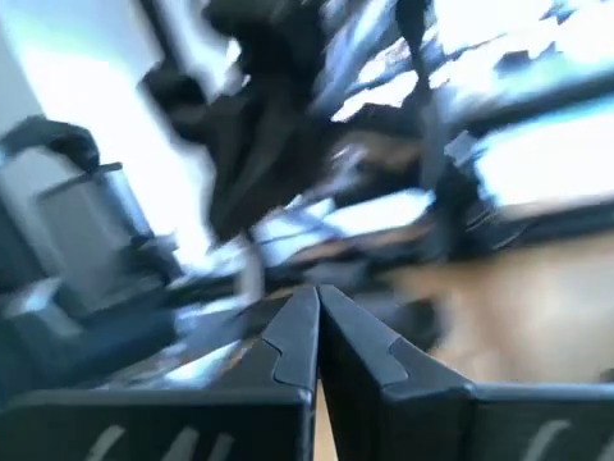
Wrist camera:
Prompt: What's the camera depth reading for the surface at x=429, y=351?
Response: The depth is 50.6 cm.

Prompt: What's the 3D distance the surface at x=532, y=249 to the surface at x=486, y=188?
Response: About 11.3 cm.

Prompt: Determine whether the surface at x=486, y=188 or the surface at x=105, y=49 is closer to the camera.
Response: the surface at x=486, y=188

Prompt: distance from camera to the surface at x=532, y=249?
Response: Depth: 62.6 cm.

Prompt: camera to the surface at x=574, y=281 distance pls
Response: Maybe 53.4 cm.

